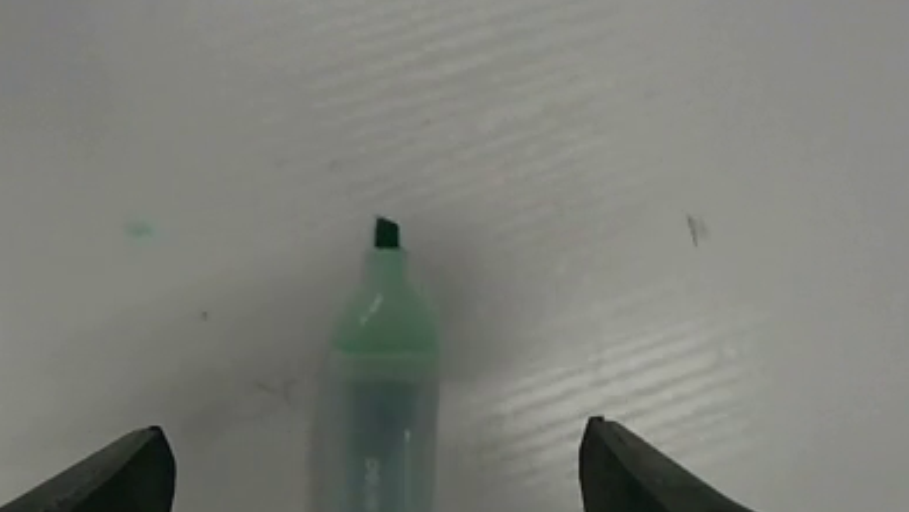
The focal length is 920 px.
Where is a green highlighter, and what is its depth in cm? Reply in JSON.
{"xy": [380, 389], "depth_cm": 19.6}
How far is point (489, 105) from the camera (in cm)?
18.4
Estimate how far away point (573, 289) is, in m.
0.195
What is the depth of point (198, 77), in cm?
17.9
